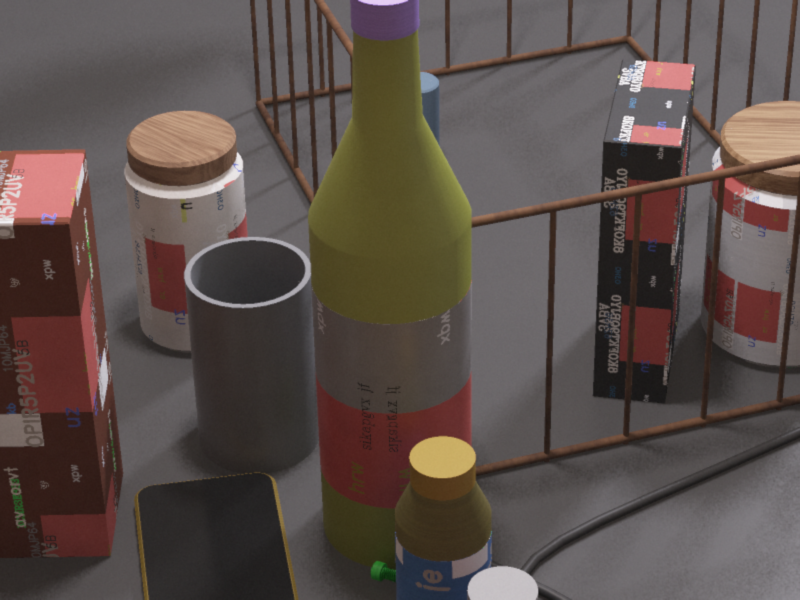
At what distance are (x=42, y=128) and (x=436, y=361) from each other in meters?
0.525

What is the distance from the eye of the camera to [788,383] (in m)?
1.192

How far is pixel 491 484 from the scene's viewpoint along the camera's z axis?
1.124m

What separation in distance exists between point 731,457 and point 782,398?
5.8 centimetres

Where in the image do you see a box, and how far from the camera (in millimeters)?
(631, 161), 1095 millimeters

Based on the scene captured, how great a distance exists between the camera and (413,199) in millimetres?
962

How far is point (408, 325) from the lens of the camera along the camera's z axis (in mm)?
987

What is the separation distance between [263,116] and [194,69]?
9.2 cm

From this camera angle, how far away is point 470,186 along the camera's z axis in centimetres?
136.9

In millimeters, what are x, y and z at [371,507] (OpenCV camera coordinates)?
(-14, 101, 1050)

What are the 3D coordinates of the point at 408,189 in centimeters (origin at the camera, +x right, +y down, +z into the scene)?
(0.4, -4.9, 96.0)

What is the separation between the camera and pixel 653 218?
3.648 ft

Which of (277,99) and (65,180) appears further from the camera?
(277,99)

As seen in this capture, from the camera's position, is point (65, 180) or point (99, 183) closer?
point (65, 180)

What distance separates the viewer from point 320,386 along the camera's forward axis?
3.397ft

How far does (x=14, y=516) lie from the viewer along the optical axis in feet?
3.500

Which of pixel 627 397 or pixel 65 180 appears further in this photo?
pixel 627 397
